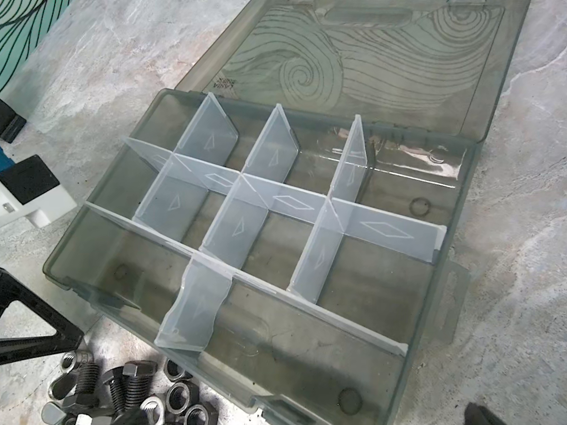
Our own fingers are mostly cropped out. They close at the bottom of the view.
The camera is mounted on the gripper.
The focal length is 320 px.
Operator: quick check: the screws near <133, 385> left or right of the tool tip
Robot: left
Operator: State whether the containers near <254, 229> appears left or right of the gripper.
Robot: left
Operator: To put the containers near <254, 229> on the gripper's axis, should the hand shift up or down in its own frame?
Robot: down
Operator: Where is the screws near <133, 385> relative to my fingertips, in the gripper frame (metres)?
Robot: left 0.128, down 0.114, forward 0.111
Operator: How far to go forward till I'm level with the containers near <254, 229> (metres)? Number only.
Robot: 0.183
